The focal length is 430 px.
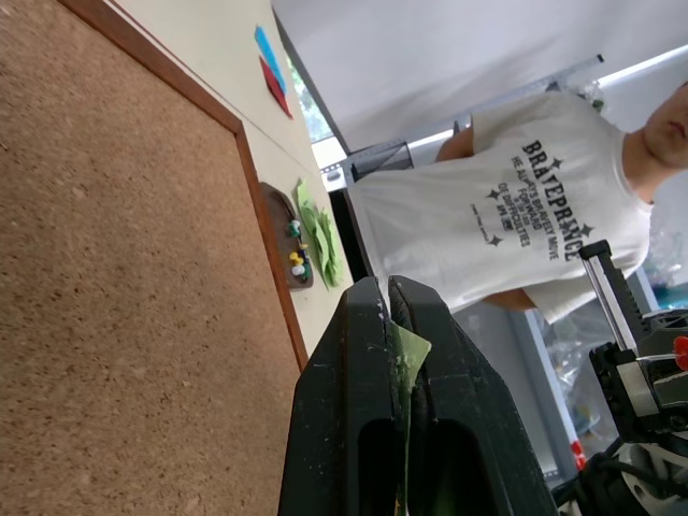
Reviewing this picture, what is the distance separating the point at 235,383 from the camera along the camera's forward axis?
0.20 meters

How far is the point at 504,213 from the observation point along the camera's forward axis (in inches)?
34.57

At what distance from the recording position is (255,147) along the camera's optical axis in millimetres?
382

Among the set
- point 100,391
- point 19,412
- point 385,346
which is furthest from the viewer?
point 100,391

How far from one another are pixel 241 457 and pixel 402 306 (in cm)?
14.4

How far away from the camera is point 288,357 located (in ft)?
0.91

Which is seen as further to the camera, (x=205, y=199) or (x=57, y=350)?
(x=205, y=199)

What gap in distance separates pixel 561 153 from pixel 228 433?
923 mm

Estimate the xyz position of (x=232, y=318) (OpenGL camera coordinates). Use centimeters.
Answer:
(-5.6, -3.0, -21.6)

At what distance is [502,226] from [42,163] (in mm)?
861

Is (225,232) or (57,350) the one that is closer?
(57,350)

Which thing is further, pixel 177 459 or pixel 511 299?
pixel 511 299

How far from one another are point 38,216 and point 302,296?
0.27 meters

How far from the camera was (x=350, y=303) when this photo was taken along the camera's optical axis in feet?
0.27

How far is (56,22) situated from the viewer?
0.495 feet

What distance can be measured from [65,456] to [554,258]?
0.94 metres

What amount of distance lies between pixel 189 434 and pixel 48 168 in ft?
0.34

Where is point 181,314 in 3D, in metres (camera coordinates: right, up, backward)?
(-0.067, -0.022, -0.173)

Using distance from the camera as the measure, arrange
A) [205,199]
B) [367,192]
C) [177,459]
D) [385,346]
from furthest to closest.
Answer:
[367,192] > [205,199] > [177,459] > [385,346]

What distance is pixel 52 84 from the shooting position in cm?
14.0

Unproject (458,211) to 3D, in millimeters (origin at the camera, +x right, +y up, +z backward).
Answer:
(241, 102, -886)

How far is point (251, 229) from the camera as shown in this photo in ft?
0.92

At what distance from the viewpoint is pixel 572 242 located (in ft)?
2.90
